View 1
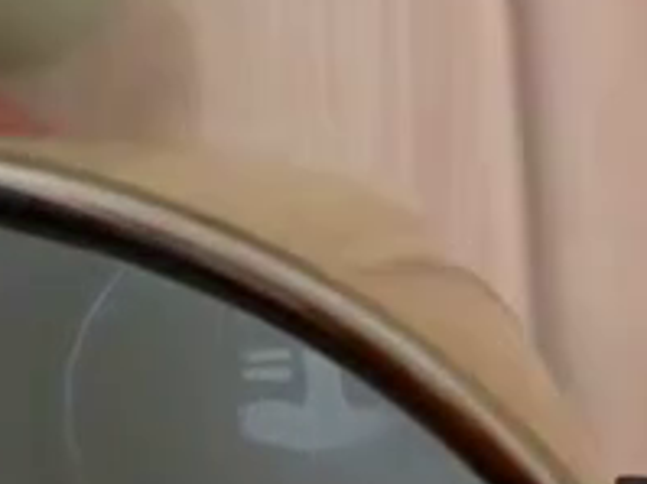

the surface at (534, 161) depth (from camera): 34.0 cm.
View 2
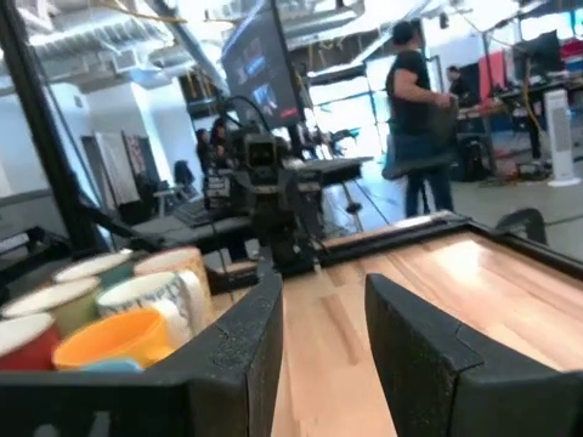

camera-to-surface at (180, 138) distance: 580.3 cm.
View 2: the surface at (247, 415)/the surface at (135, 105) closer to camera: The surface at (247, 415).
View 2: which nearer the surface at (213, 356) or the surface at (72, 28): The surface at (213, 356).
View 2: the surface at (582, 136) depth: 578.4 cm.
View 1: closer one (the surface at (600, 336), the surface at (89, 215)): The surface at (89, 215).
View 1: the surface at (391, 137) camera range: 31.1 cm.
